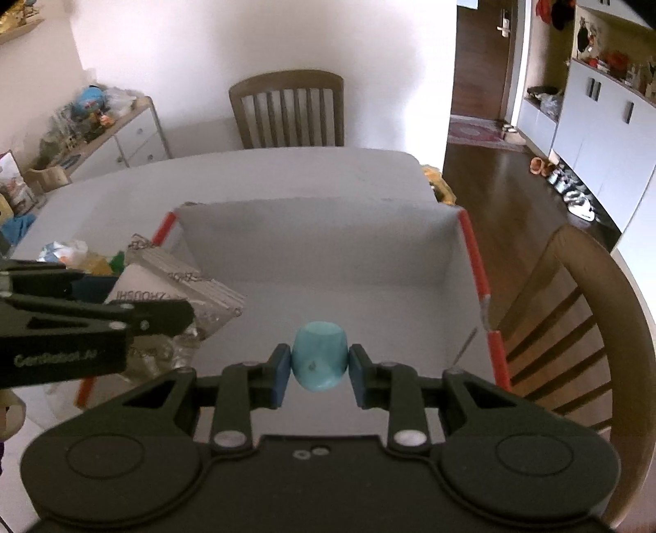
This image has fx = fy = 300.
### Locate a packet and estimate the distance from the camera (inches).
172,287, 6 inches

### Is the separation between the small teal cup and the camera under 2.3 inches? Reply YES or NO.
NO

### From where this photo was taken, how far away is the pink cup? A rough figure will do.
I don't see the pink cup anywhere in the frame.

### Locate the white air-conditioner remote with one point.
I can't answer that: there isn't a white air-conditioner remote in the photo.

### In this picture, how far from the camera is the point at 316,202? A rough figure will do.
about 10 inches

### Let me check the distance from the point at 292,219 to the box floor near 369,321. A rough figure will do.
about 5 inches

